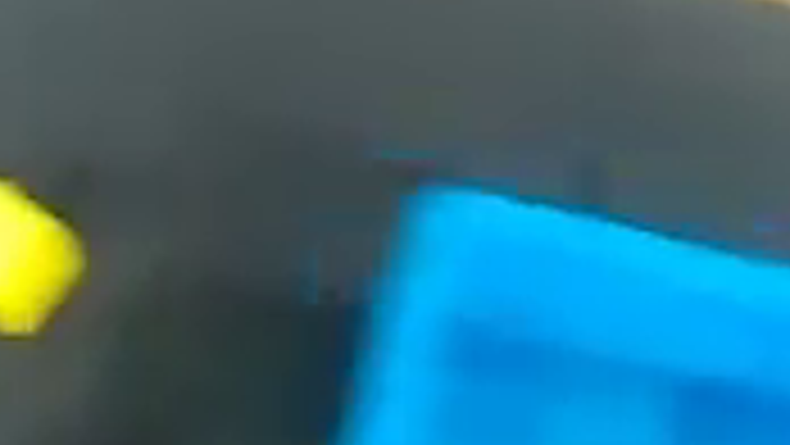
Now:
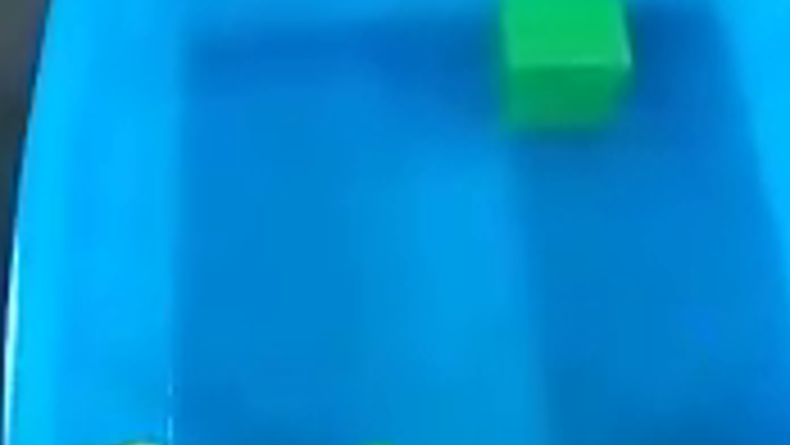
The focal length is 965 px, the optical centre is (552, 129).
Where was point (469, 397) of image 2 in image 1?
out of view
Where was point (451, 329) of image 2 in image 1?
out of view
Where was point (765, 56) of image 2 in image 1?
out of view
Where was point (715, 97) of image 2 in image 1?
out of view
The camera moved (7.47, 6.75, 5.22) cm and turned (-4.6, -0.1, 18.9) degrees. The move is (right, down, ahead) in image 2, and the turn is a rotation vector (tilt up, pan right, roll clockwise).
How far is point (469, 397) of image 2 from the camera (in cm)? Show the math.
Same point in image 1: out of view, so can't triangulate
Depth by eye ≈ 20.9 cm
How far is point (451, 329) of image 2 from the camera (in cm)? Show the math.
Same point in image 1: out of view, so can't triangulate
Depth by eye ≈ 21.6 cm
